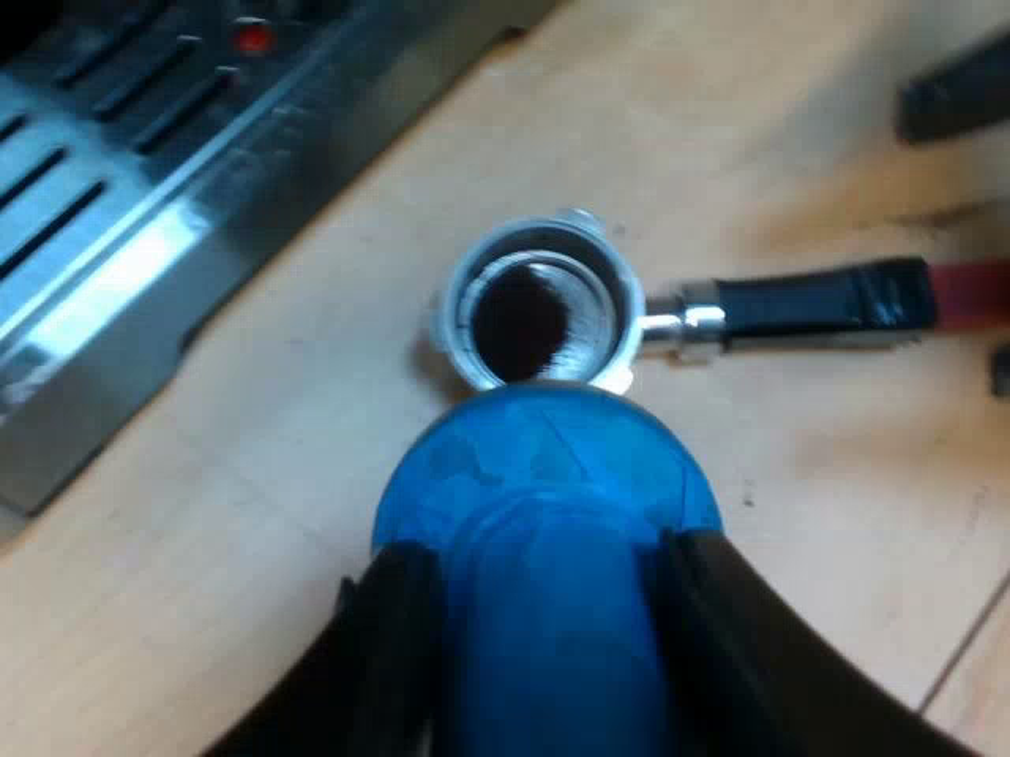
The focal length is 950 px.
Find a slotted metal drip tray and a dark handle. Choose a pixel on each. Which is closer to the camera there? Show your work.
Slotted metal drip tray: pixel (177, 134), depth ≈ 27.3 cm
Dark handle: pixel (886, 298), depth ≈ 31.1 cm
Comparison: 27.3 < 31.1
Answer: slotted metal drip tray
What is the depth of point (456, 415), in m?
0.131
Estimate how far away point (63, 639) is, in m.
0.281
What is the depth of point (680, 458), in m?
0.130
